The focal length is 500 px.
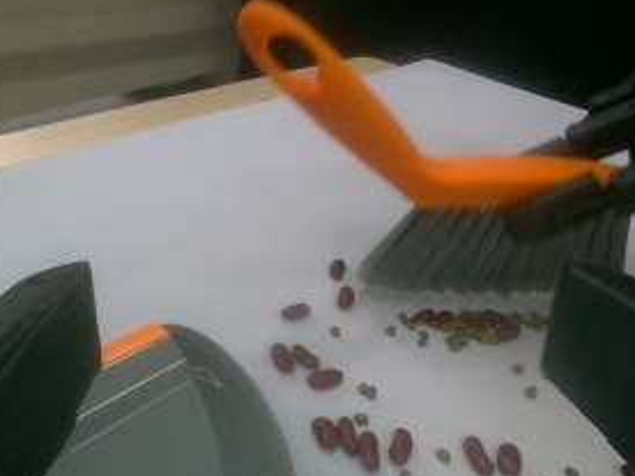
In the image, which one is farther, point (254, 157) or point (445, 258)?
point (254, 157)

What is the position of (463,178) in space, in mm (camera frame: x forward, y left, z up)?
(224, -62, 26)

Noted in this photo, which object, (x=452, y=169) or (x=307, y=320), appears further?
(x=307, y=320)

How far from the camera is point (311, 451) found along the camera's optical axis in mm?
196

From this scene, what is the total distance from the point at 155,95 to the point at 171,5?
275 mm

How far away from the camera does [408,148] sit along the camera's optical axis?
0.695 feet

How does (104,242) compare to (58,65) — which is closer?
(104,242)

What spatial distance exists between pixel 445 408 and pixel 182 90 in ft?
5.299

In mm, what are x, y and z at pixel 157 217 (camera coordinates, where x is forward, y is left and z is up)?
(310, 102, 13)

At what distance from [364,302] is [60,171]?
0.232m

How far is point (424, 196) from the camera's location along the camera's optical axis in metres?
0.227

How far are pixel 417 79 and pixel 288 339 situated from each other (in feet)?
1.480

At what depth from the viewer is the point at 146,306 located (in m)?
0.246

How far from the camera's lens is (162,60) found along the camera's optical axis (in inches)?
60.70

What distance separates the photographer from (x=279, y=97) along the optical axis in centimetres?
50.4

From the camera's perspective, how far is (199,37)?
1.594 meters

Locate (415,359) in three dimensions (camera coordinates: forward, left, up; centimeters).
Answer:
(24.4, -4.6, -5.9)

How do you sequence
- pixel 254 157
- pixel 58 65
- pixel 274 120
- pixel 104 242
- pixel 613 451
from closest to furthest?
pixel 613 451, pixel 104 242, pixel 254 157, pixel 274 120, pixel 58 65

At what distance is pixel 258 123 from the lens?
0.448 m

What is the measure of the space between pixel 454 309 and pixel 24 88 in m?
1.410

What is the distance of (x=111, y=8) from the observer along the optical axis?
1357 millimetres

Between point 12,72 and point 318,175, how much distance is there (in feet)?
4.117

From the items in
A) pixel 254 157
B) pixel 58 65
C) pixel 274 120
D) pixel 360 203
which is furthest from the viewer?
pixel 58 65
